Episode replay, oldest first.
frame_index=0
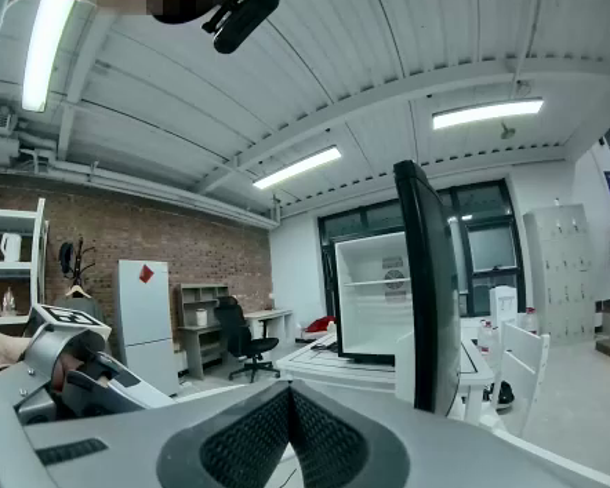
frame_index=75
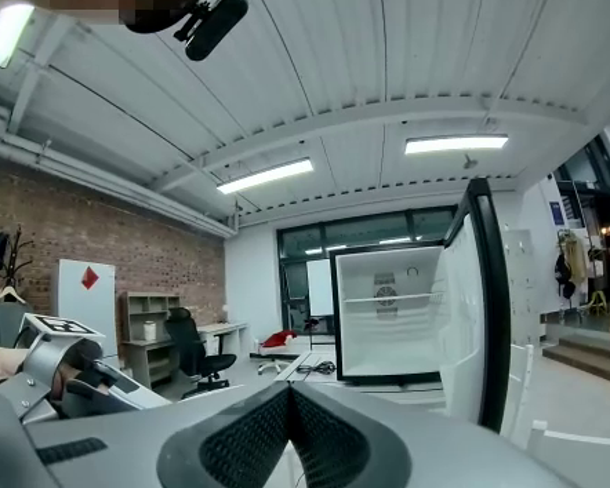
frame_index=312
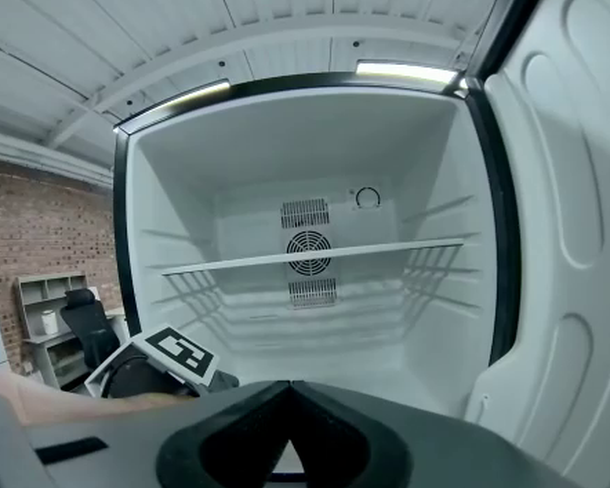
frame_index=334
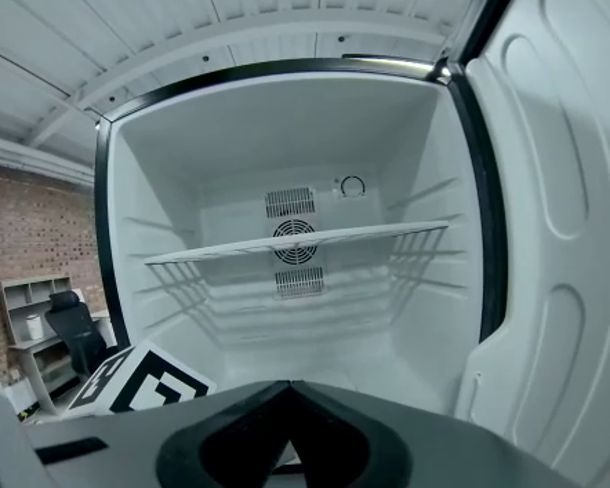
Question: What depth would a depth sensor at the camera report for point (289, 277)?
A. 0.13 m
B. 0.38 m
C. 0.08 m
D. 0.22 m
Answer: B

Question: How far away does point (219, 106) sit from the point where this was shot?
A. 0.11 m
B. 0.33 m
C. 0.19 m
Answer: C

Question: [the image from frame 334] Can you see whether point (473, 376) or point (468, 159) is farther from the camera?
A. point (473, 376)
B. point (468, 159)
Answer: B

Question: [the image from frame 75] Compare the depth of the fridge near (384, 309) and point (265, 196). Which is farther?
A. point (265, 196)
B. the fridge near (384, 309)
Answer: A

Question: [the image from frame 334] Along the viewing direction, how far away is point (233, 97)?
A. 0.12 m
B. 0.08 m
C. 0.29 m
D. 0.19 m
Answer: D

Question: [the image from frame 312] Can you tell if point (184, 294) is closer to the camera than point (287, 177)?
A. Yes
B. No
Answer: A

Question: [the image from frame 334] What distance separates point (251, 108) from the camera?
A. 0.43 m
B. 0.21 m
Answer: B

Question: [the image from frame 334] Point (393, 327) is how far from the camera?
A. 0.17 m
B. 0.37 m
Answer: B

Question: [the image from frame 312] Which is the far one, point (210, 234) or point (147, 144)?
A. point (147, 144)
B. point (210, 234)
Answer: B

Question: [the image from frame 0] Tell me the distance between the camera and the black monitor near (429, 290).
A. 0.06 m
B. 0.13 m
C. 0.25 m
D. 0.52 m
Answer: C

